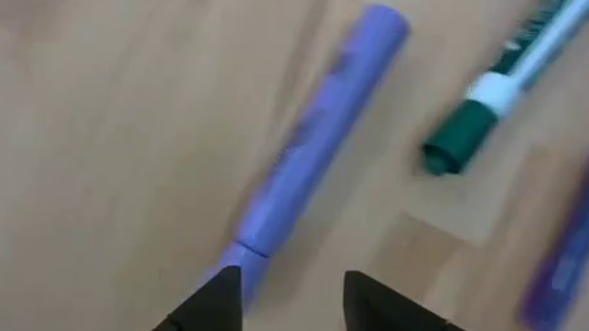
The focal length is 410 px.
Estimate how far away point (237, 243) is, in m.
0.14
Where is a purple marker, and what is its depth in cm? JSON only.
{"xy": [557, 281], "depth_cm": 16.6}
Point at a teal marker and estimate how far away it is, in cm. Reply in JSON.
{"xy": [456, 139], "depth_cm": 14.5}
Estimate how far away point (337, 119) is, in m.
0.14
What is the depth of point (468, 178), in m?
0.16
